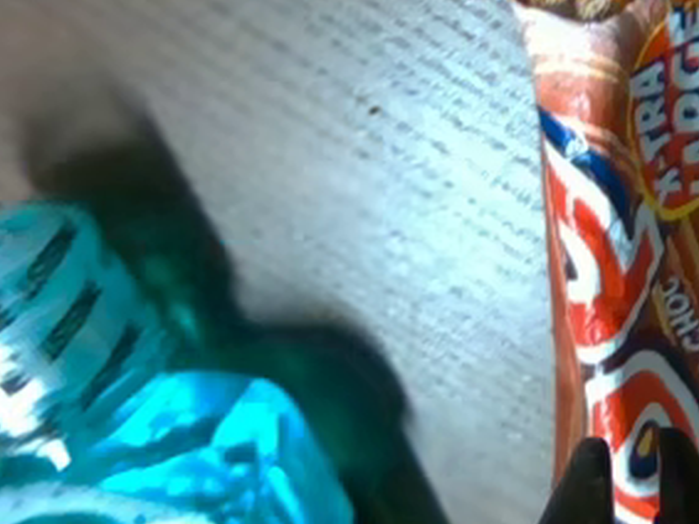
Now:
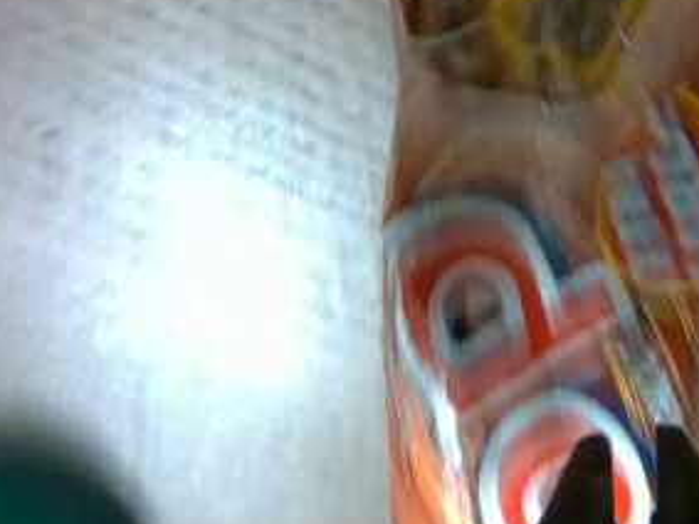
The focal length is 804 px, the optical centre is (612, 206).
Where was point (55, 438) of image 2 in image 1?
[350, 339]
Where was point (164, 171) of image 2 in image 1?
[452, 149]
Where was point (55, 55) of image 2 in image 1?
[384, 50]
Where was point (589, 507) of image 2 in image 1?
on the gripper
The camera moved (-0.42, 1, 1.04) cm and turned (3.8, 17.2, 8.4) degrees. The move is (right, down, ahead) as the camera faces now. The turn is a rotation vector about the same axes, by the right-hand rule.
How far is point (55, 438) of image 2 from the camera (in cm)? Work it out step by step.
In image 1: (350, 339)
Lens distortion: too large to triangulate
Depth ≈ 11.7 cm
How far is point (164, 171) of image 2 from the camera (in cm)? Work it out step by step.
In image 1: (452, 149)
Lens distortion: small
Corrected for the turn = (452, 149) rotated by (-3.8, -17.2, -8.4) degrees = (174, 245)
Shift in y = 245 - 171 = 74 px
Pixels from centre = 245 - 206 = 39 px
Depth = (focal length * move down - pixels from centre * move ahead) / shift = (804 * 1 - 39 * 1.04) / 74 = (804 - 40.56) / 74 = 763.44 / 74 = 10.3 cm
